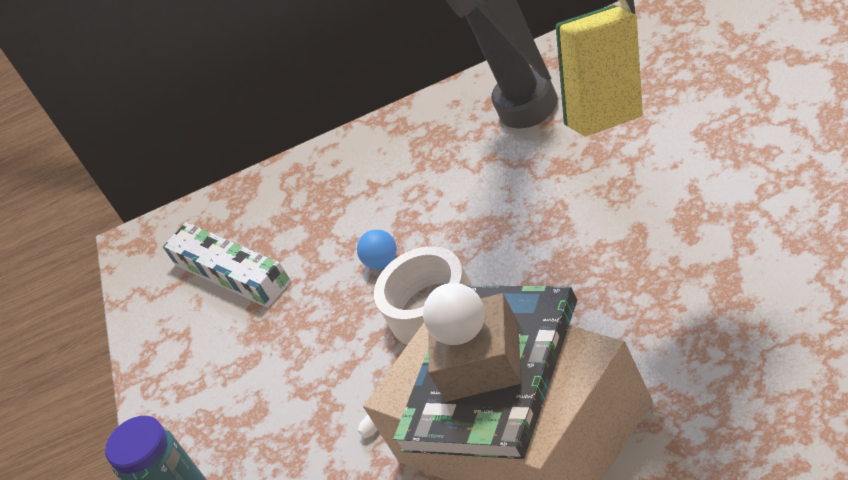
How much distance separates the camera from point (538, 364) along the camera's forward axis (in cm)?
177.0

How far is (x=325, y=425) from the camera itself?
1.98m

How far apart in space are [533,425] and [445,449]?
8.6 cm

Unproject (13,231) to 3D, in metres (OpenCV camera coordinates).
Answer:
(-0.804, -0.017, 3.725)

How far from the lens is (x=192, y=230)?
2.22 m

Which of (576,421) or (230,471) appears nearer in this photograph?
(576,421)

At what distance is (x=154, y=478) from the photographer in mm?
1851

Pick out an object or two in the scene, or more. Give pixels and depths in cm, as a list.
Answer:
- jar (148, 452): 183.8 cm
- box (479, 355): 174.1 cm

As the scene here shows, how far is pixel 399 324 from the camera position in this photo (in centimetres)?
198.7

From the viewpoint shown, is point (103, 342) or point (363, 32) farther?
point (103, 342)

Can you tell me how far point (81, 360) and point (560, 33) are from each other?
1850 millimetres

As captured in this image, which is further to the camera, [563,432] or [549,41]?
[549,41]

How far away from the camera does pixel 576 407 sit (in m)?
1.75

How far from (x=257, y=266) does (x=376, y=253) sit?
0.15 m

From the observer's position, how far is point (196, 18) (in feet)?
7.73

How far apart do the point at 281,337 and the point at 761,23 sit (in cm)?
64.5

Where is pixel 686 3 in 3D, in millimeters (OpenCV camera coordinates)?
(306, -276, 2220)

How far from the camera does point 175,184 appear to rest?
251.9 cm
